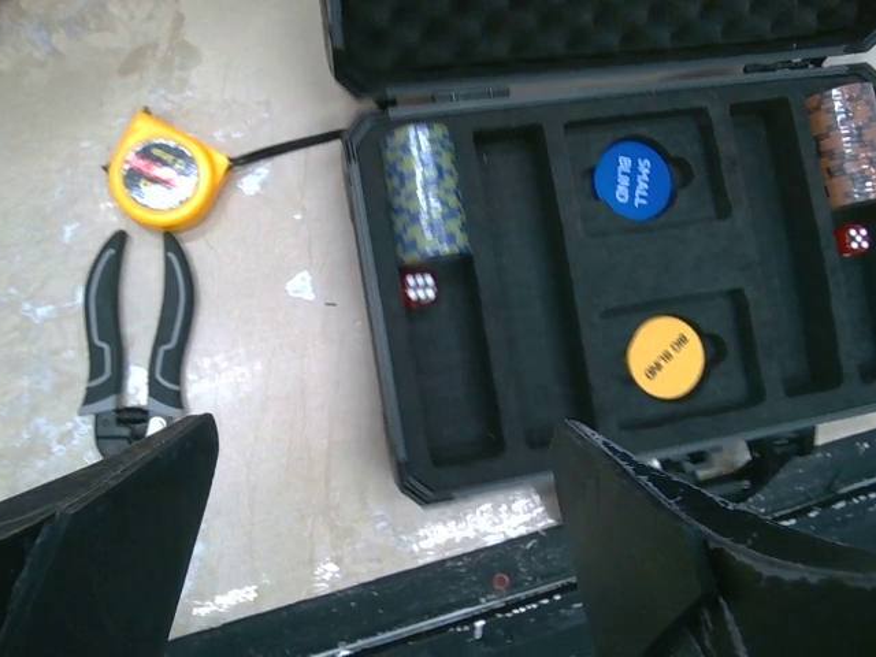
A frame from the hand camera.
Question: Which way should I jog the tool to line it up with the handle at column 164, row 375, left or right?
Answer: Left.

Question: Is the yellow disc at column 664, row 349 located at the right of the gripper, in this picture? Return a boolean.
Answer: True

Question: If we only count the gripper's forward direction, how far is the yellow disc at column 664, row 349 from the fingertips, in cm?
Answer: Approximately 13.1 centimetres.

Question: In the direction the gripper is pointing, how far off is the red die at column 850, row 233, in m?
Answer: Approximately 0.199 metres.

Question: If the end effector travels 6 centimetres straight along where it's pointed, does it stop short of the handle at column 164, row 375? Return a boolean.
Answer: True

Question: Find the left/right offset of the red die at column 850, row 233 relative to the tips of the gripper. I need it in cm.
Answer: 27.2 centimetres right.

